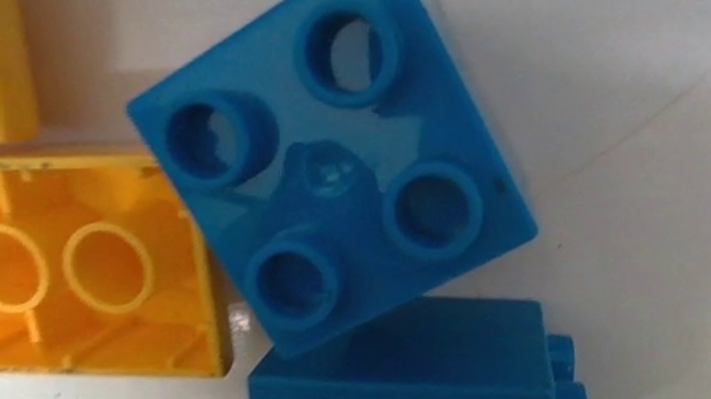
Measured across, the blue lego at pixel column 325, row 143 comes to 3 centimetres.
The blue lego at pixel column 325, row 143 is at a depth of 6 centimetres.
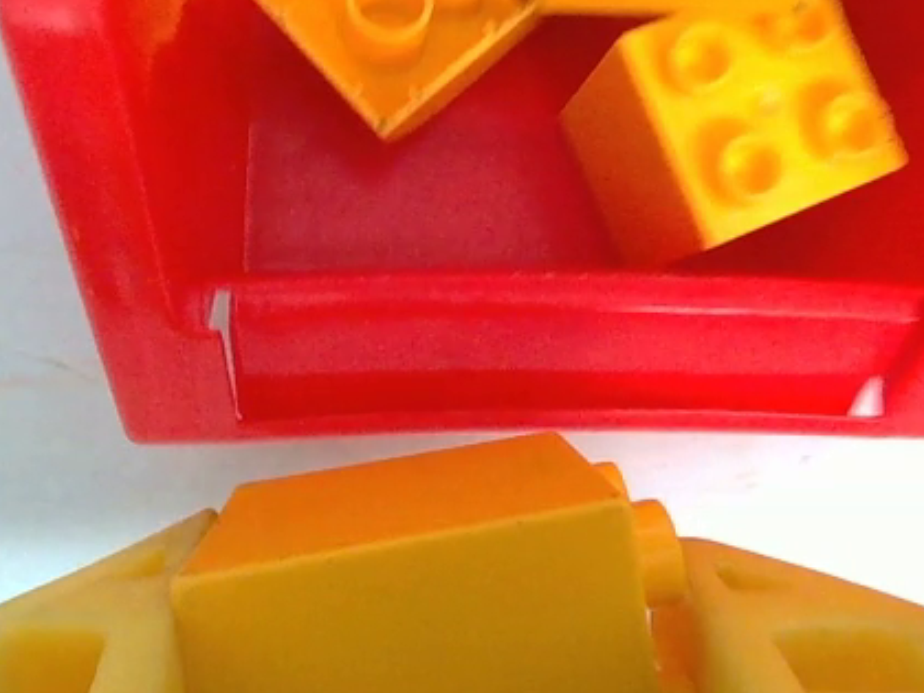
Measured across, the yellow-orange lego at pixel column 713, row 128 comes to 3 centimetres.
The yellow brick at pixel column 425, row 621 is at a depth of 7 centimetres.
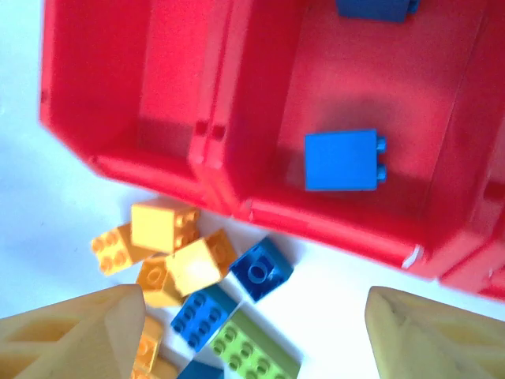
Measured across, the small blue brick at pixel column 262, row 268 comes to 4 centimetres.
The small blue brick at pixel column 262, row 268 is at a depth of 21 centimetres.
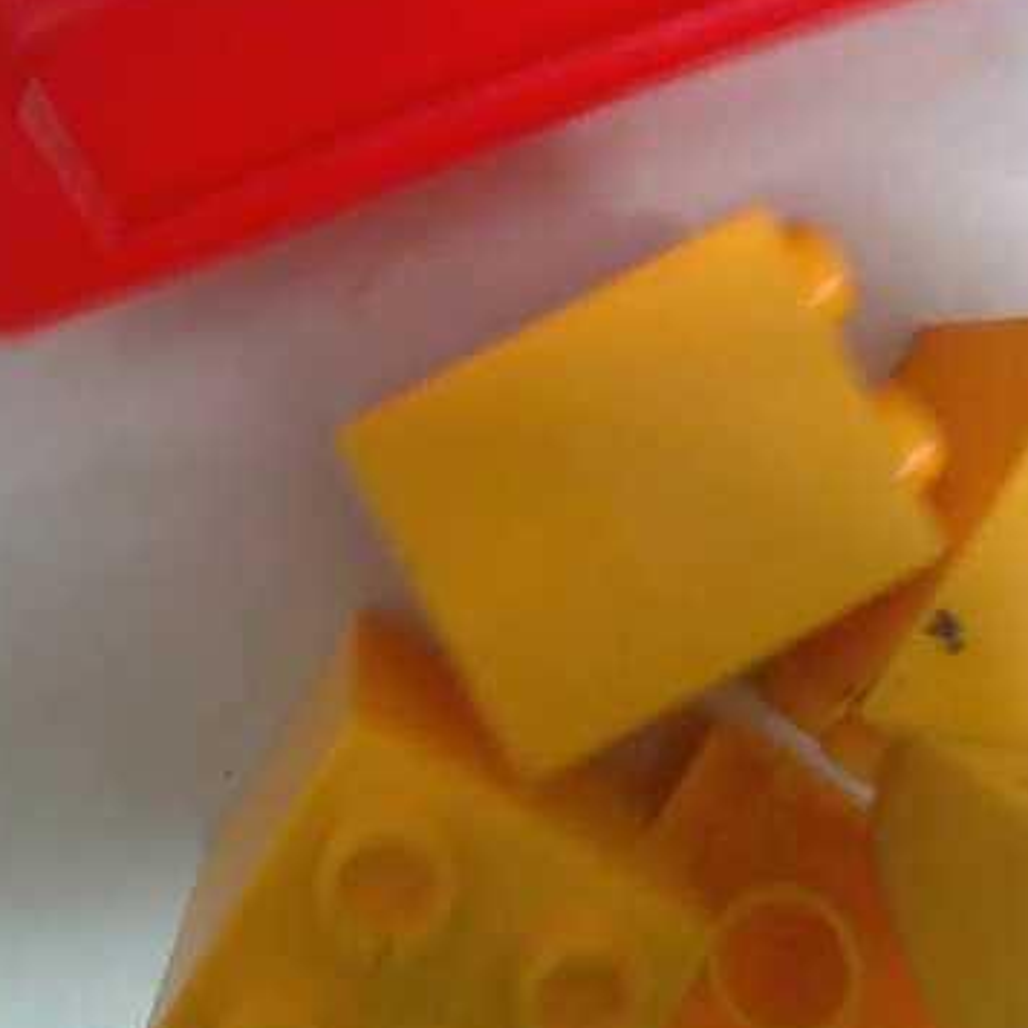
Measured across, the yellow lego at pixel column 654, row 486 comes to 4 centimetres.
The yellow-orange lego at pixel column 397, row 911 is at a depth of 8 centimetres.
